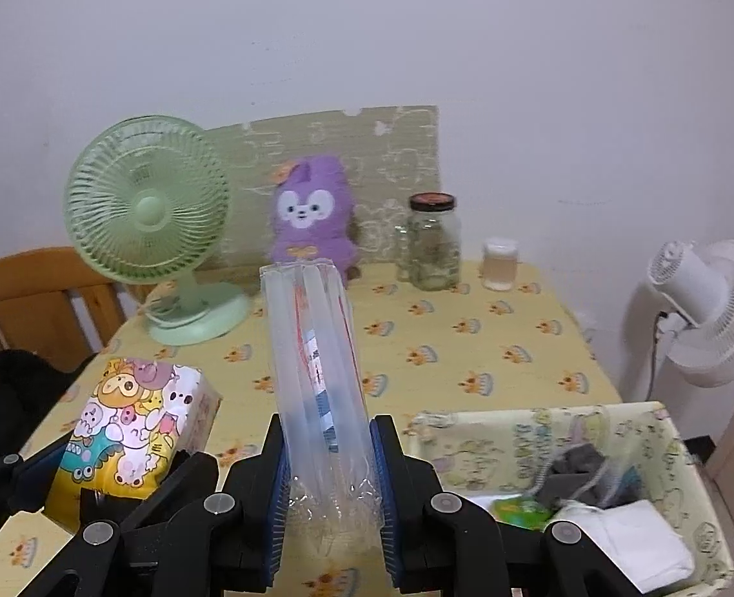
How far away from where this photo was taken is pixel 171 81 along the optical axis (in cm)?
56.7

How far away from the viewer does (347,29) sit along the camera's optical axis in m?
0.54

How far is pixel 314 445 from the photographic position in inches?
3.88

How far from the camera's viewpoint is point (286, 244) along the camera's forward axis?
60.7 centimetres

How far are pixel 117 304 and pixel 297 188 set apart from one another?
20.12 inches

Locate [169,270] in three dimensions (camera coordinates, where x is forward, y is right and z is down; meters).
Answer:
(0.463, -0.250, -0.039)

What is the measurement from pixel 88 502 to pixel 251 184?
2.087 ft

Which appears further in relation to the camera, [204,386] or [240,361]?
[240,361]

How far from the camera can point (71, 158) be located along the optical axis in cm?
61.8

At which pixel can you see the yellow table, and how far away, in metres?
[462, 363], 0.451 metres

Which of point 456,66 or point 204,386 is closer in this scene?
point 204,386

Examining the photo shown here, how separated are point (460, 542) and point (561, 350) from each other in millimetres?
451

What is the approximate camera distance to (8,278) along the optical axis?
724mm

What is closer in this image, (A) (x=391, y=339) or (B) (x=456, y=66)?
(A) (x=391, y=339)

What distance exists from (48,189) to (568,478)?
1.00 meters

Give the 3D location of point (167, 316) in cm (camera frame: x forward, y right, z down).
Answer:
(54.8, -30.0, 2.4)

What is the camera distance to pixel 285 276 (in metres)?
0.14

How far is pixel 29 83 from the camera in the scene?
52.7 centimetres

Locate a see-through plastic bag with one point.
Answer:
(317, 370)
